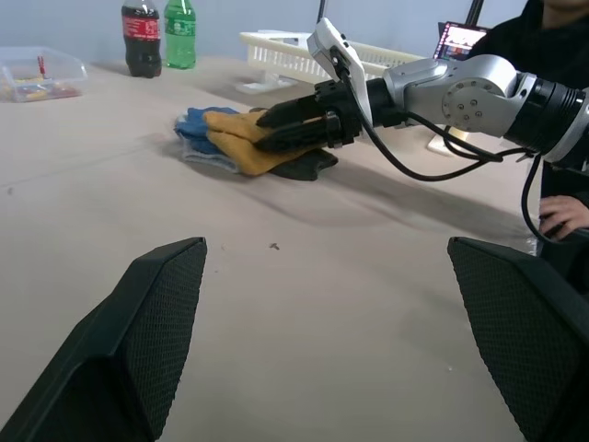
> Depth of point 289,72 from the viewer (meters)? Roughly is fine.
About 0.56 meters.
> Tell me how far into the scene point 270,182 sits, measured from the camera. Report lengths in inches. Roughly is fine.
Roughly 14 inches.
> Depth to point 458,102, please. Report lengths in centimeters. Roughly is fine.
Around 31 centimeters.
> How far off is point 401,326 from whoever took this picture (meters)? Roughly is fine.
Maybe 0.22 meters.
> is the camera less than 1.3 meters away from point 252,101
Yes.
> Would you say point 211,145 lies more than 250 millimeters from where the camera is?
Yes.
